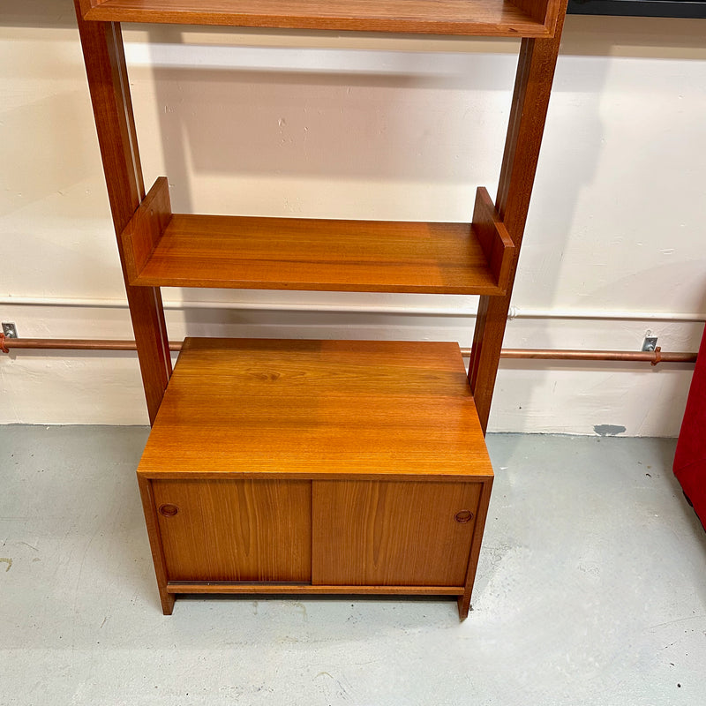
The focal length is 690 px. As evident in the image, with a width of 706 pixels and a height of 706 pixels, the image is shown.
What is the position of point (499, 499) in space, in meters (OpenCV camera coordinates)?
(0.50, 0.50, 2.36)

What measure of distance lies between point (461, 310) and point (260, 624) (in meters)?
1.16

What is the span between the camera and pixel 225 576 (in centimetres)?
193

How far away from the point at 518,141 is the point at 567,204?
66cm

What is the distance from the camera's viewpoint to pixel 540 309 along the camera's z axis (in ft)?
7.68

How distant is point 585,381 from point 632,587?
0.74m

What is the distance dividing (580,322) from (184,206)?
4.47ft

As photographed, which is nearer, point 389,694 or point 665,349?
point 389,694

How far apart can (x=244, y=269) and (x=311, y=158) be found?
551 millimetres

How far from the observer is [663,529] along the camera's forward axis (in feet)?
7.39

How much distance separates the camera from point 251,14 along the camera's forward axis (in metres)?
1.33

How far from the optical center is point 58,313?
2.32 metres

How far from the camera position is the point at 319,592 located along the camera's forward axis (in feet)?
6.40

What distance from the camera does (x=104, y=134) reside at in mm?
1511

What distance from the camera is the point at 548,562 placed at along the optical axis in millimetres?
2143

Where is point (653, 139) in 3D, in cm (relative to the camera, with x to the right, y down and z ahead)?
(89, -63, 204)

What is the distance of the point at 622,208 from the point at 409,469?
1.12m

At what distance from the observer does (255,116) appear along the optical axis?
197 centimetres

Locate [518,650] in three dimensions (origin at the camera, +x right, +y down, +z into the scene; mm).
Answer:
(454, 817, 1895)

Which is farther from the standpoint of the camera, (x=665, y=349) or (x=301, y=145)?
(x=665, y=349)
